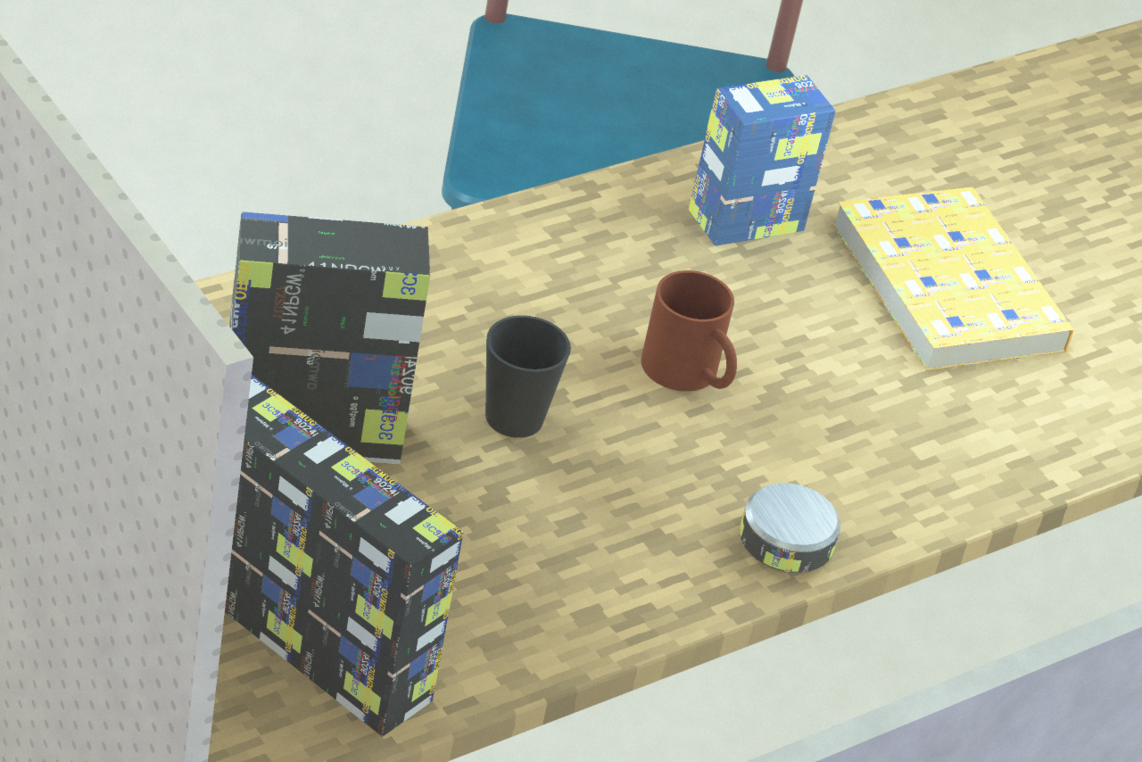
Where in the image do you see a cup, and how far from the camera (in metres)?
[523, 373], 2.610 metres

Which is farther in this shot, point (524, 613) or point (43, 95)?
point (524, 613)

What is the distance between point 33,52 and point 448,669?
2.30 metres

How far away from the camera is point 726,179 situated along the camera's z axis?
2882 millimetres

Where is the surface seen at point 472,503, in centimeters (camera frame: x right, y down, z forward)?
(-8.6, 10.7, 260.2)

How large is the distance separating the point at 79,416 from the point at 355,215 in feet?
7.12

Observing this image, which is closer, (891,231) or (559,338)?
(559,338)

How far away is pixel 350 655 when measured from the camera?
2363mm

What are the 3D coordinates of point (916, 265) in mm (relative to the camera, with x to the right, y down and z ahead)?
(337, -113, 2909)

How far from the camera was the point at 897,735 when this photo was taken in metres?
1.99

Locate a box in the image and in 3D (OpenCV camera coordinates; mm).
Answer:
(335, 320), at (-199, -51, 2509)

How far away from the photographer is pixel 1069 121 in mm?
3187

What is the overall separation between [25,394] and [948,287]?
1.00 meters

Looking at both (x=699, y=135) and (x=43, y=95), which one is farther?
(x=699, y=135)

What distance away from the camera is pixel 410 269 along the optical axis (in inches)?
97.81

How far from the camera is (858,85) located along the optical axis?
4.79 m

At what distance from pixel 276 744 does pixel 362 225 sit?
0.45 metres

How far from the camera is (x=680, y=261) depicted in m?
2.90

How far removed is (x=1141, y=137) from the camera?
3.19 m
